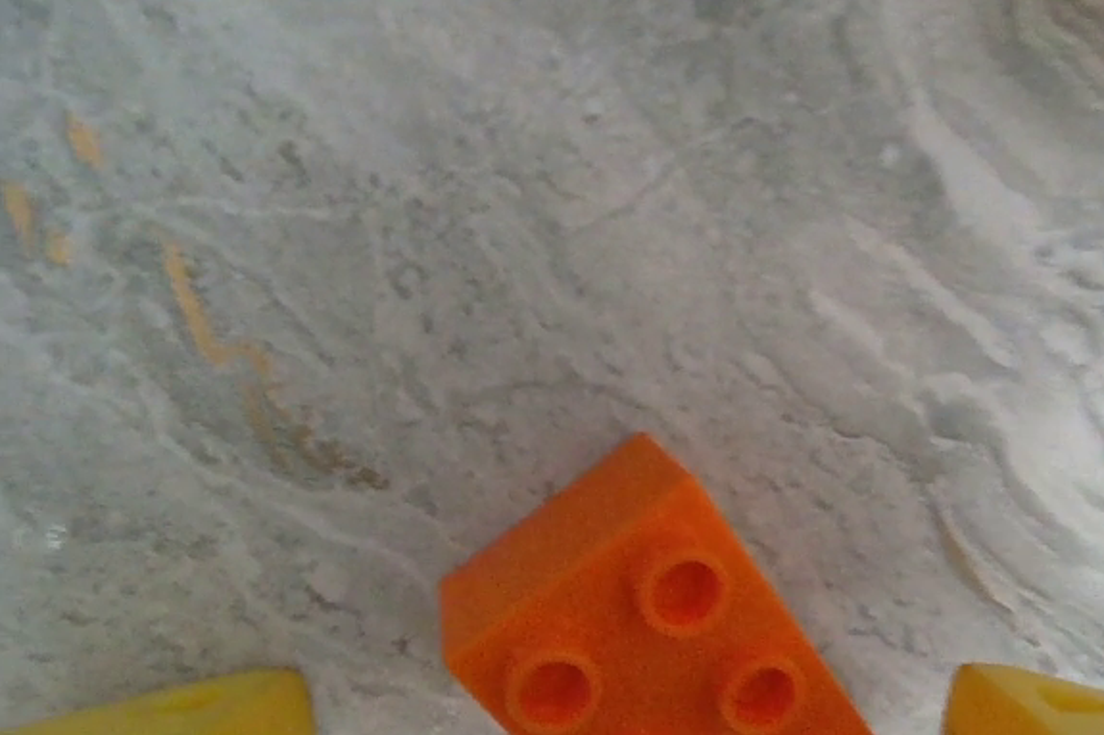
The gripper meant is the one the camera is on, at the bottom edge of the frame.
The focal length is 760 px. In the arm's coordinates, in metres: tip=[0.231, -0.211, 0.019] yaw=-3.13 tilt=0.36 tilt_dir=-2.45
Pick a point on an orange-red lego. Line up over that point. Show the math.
Orange-red lego: at (617, 630)
Going straight down, the gripper lands at: (622, 704)
Offset right in the picture ≈ -0.004 m
Offset up in the picture ≈ 0.016 m
Picture right, in the arm's axes = (cos(yaw), sin(yaw)) = (cos(-3.13), sin(-3.13)) = (-1.000, -0.012)
Picture up, in the arm's axes = (-sin(yaw), cos(yaw)) = (0.012, -1.000)
Move = offset right * picture right + offset up * picture up = -0.004 * (-1.000, -0.012) + 0.016 * (0.012, -1.000) = (0.004, -0.016) m
Target = tip + move = (0.231, -0.211) + (0.004, -0.016) = (0.235, -0.227) m
Distance to move = sqrt(0.004^2 + (-0.016)^2) = 0.016 m
Lined up before moving (within 0.02 m)? 0.016 < 0.02, so yes
